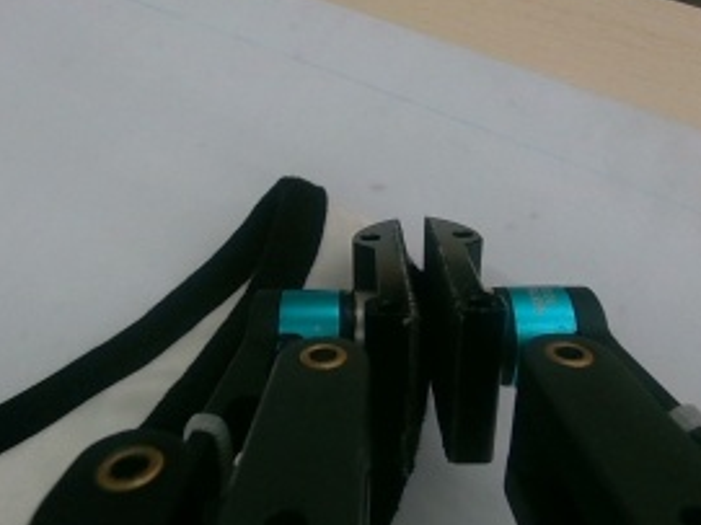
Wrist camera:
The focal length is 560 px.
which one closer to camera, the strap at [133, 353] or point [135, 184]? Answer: The strap at [133, 353] is closer.
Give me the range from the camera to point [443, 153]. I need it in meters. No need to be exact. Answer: Maybe 0.14 m.
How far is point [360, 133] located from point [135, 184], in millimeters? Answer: They're about 56 mm apart.
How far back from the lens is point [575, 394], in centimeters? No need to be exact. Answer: 6 cm.
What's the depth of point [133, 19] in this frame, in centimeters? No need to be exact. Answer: I'd estimate 17 cm.
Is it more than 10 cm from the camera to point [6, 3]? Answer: Yep.
